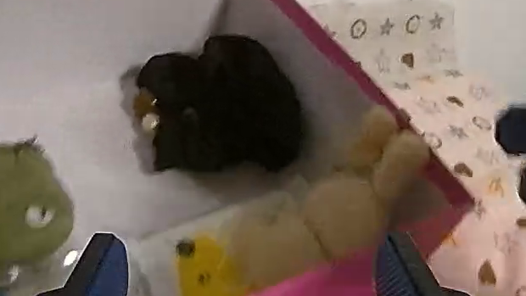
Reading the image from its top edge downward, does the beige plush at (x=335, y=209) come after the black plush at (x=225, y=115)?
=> yes
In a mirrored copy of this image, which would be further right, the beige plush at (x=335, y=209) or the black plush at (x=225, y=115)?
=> the black plush
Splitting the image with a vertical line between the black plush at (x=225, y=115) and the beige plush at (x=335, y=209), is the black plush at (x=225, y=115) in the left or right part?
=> left
